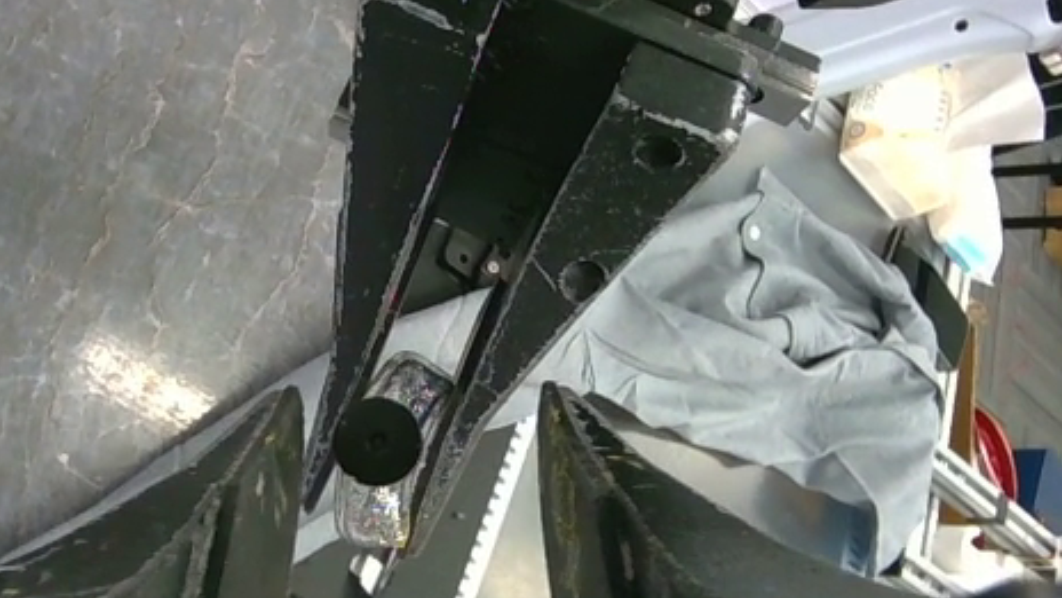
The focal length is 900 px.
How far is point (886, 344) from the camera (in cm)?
71.6
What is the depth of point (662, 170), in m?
0.148
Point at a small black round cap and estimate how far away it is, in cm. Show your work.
Pixel: (378, 434)
Edges: (377, 399), (377, 484)
Apparent size = 484 − 399 = 85 px
Real size ≈ 1.7 cm
Distance from the camera = focal length × real size ÷ apparent size = 900 × 1.7 ÷ 85 = 18.0 cm
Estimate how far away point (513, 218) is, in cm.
20.4
